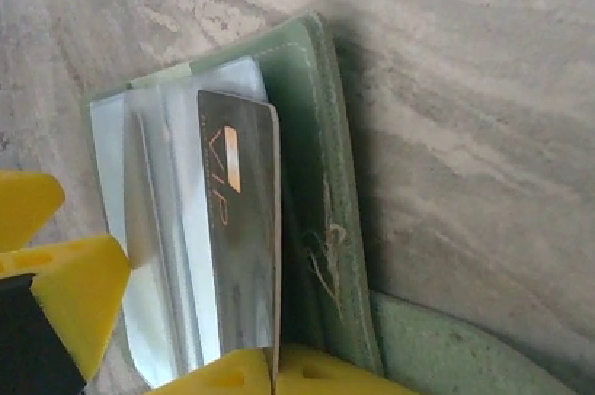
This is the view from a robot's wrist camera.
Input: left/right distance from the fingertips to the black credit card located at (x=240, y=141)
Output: left by 0.6 cm
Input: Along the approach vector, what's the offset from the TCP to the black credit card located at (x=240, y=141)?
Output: approximately 2.4 cm
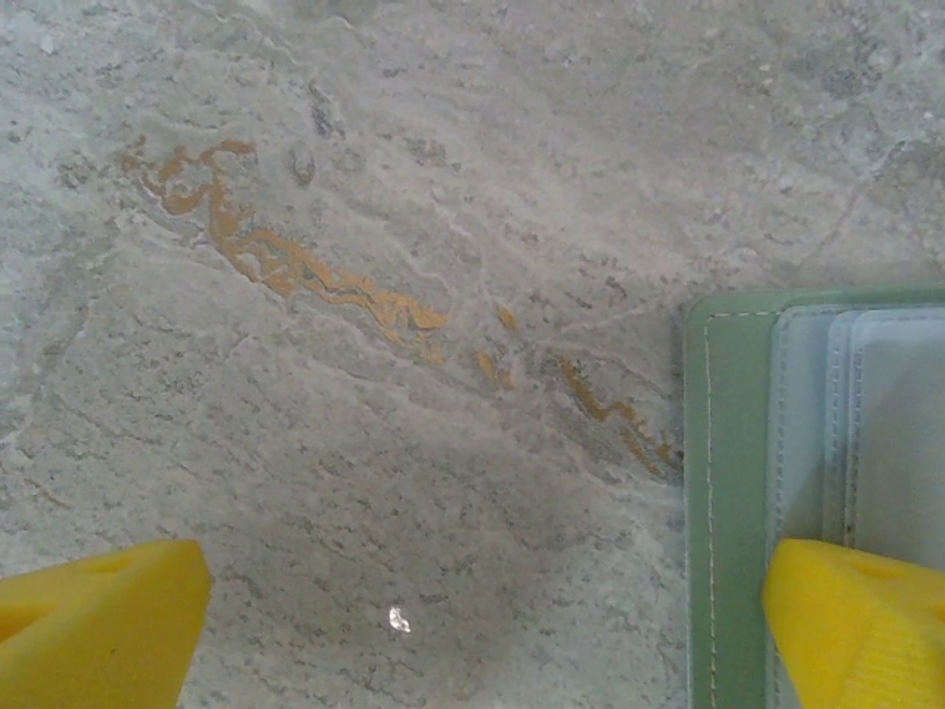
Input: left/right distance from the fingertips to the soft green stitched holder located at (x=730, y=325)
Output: right by 4.0 cm
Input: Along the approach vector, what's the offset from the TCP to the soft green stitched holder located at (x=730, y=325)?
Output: approximately 2.0 cm
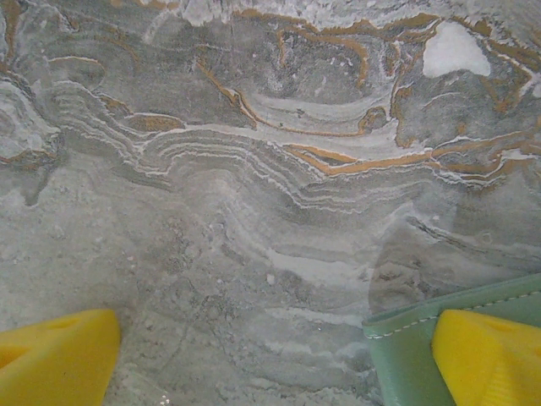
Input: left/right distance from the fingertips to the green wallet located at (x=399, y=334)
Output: right by 3.4 cm
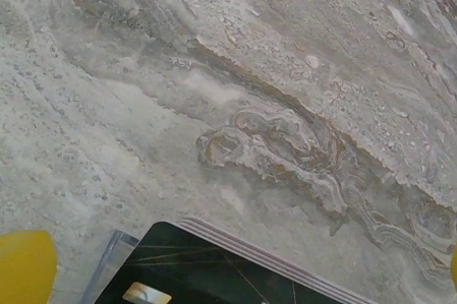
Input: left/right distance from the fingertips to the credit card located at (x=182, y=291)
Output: left by 1.8 cm
